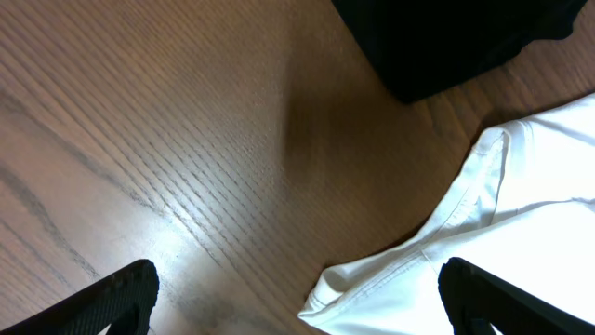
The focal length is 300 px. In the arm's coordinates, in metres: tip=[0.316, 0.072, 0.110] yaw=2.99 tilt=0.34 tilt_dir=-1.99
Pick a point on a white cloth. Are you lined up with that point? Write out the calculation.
White cloth: at (511, 221)
Spot straight below the gripper: (282, 194)
Error right in the picture ≈ 0.165 m
Error up in the picture ≈ -0.019 m
Picture right, in the arm's axes = (cos(yaw), sin(yaw)) = (cos(2.99), sin(2.99)) = (-0.989, 0.151)
Picture up, in the arm's axes = (-sin(yaw), cos(yaw)) = (-0.151, -0.989)
Move = error right × picture right + error up × picture up = 0.165 × (-0.989, 0.151) + (-0.019) × (-0.151, -0.989) = (-0.160, 0.044) m
Target = tip + move = (0.316, 0.072) + (-0.160, 0.044) = (0.156, 0.116) m
Distance to move = √((-0.160)² + 0.044²) = 0.166 m
Lined up (within 0.02 m)? 0.166 ≥ 0.02, so no
